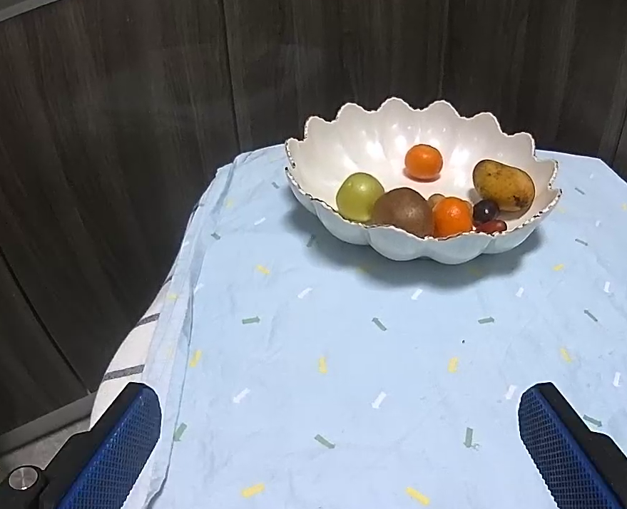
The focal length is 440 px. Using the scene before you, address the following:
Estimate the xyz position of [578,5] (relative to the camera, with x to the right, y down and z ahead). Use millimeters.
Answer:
(389, -377, 487)

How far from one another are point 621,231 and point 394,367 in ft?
1.08

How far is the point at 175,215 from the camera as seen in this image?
2.135ft

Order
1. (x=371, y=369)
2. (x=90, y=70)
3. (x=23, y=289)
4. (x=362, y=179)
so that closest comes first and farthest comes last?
(x=371, y=369)
(x=362, y=179)
(x=90, y=70)
(x=23, y=289)

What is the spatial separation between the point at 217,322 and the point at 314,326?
0.259 ft

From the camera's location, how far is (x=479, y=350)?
1.030 feet

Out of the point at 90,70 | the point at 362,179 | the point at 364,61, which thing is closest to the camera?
the point at 362,179

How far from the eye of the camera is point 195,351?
322 mm

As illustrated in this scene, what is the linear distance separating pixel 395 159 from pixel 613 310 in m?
0.31

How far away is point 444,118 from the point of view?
0.52 meters

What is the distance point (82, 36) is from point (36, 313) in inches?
16.34

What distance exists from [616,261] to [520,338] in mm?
172

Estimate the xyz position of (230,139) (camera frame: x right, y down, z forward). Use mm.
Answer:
(-126, -172, 635)

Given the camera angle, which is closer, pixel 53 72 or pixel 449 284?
pixel 449 284

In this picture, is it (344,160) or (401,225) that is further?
(344,160)

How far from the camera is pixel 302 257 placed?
40.5 cm

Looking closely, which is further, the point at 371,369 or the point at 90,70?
the point at 90,70

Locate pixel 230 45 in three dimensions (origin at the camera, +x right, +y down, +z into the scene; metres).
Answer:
(-0.118, -0.290, 0.552)

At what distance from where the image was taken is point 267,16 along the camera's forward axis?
0.56 metres

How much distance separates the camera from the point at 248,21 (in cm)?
54.5

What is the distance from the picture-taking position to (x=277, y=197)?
1.585 ft

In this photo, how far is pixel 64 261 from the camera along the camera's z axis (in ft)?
1.89

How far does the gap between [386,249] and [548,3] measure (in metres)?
0.53
